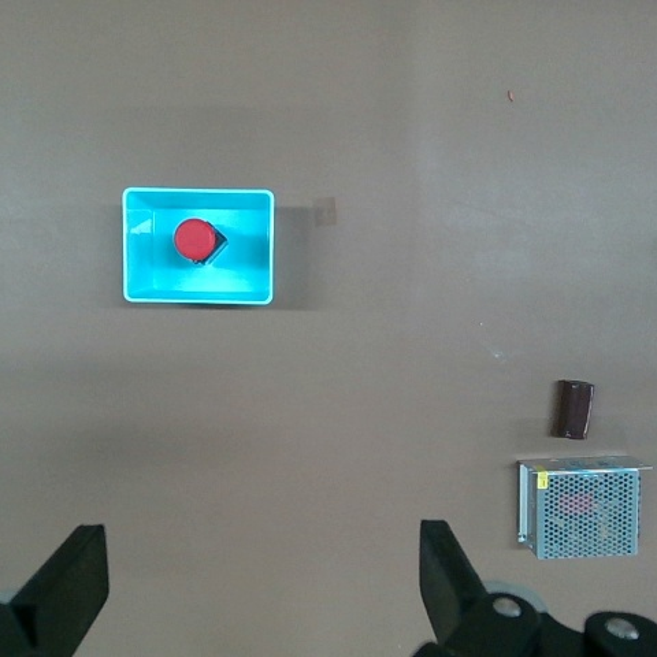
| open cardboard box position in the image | No open cardboard box in this image |
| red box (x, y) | Not in this picture |
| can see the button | Y |
